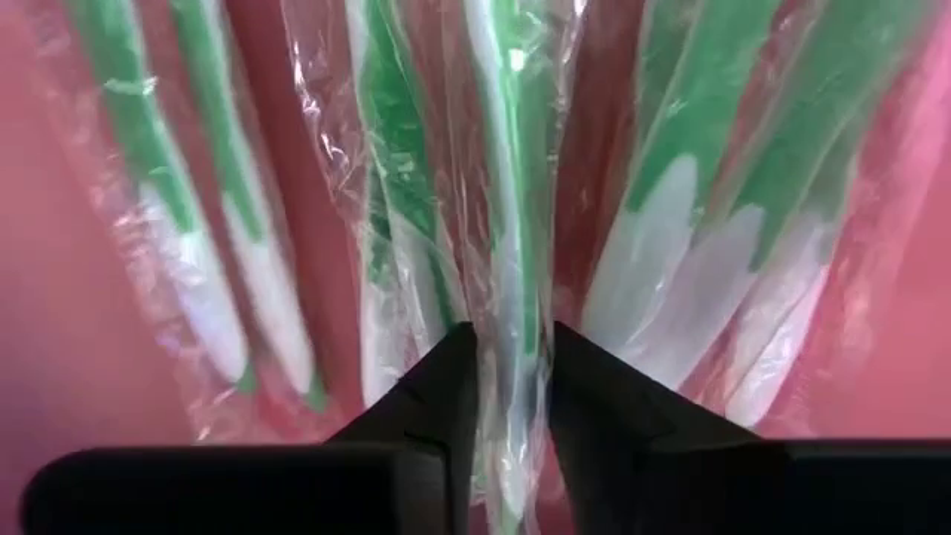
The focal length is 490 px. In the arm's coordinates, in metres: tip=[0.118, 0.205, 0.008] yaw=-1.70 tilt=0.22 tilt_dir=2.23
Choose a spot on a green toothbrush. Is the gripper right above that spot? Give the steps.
Green toothbrush: pixel (391, 98)
Spot straight below the gripper: (519, 345)
Offset right in the picture ≈ -0.026 m
Offset up in the picture ≈ 0.053 m
Picture right, in the arm's axes = (cos(yaw), sin(yaw)) = (cos(-1.70), sin(-1.70)) = (-0.129, -0.992)
Picture up, in the arm's axes = (-sin(yaw), cos(yaw)) = (0.992, -0.129)
Move = offset right × picture right + offset up × picture up = -0.026 × (-0.129, -0.992) + 0.053 × (0.992, -0.129) = (0.056, 0.019) m
Goal = tip + move = (0.118, 0.205) + (0.056, 0.019) = (0.174, 0.224) m
Distance to move = √(0.056² + 0.019²) = 0.059 m
Lined up (within 0.02 m)? 0.059 ≥ 0.02, so no
